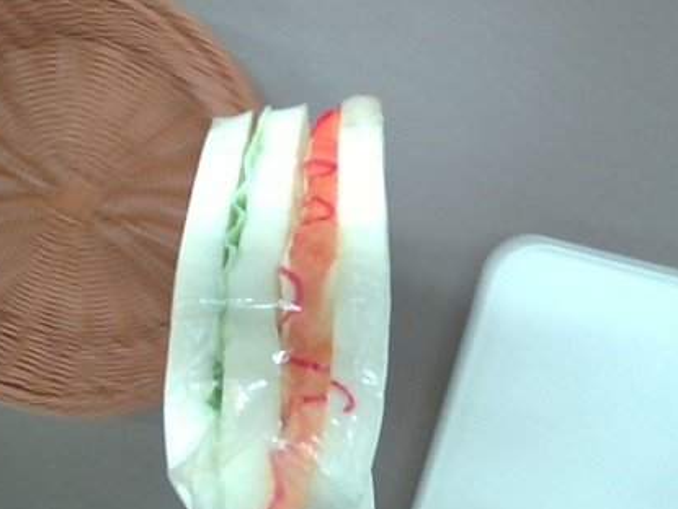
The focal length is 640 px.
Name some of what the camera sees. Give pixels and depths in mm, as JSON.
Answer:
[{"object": "sandwich", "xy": [280, 366], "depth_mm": 130}]

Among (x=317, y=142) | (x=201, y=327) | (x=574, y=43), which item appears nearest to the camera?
(x=201, y=327)

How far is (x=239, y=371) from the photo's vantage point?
0.130m

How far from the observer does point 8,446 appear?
0.487m

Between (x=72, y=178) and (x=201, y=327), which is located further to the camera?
(x=72, y=178)

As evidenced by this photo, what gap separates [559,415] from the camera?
1.550 ft

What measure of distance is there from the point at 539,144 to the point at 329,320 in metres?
0.352

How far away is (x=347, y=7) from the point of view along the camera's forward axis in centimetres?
43.6

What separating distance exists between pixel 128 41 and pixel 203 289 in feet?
1.106

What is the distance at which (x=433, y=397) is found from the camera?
47.4cm

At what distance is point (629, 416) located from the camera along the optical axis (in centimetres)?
47.1

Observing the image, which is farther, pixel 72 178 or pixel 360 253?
pixel 72 178

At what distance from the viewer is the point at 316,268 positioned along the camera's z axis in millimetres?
143

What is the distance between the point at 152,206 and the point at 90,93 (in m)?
0.087

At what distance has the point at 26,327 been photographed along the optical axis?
460 millimetres

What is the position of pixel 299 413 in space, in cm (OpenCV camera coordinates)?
(-0.8, 3.2, 12.5)

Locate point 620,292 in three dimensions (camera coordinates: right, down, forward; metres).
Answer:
(0.202, 0.028, 0.459)

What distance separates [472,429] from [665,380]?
0.145 metres
